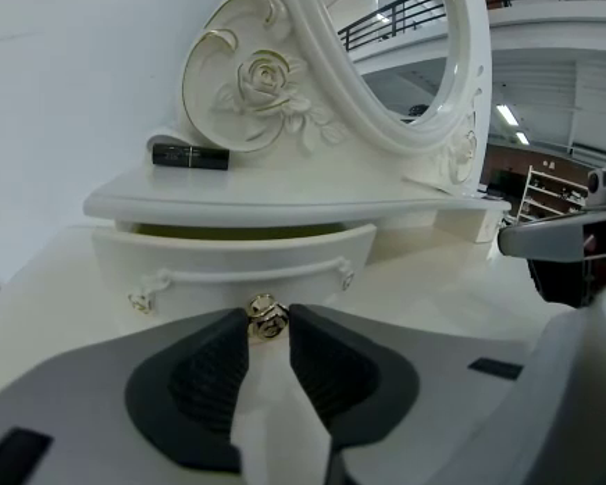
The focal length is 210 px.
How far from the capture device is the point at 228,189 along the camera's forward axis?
4.87 inches

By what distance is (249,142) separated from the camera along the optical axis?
200 mm

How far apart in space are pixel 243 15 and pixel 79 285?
30.6 cm

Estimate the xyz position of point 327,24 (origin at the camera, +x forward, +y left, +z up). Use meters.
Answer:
(0.162, -0.040, 0.243)

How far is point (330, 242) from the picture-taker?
0.13m

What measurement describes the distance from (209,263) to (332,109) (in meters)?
0.24

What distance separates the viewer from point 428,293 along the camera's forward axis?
0.23 meters

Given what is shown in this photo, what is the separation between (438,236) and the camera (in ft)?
1.31

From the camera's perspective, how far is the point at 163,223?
8.4cm

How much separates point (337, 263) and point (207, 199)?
0.287 ft

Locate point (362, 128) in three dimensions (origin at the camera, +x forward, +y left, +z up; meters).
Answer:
(0.257, -0.085, 0.151)

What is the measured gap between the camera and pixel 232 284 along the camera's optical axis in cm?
10.8

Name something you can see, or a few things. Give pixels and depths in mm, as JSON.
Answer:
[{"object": "drawer", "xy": [241, 259], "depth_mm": 106}]

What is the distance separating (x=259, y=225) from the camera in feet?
0.34

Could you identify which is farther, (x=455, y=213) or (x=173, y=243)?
(x=455, y=213)

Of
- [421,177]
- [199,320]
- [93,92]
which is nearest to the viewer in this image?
[199,320]

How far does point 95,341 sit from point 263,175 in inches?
7.82

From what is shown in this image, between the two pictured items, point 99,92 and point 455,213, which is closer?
point 99,92
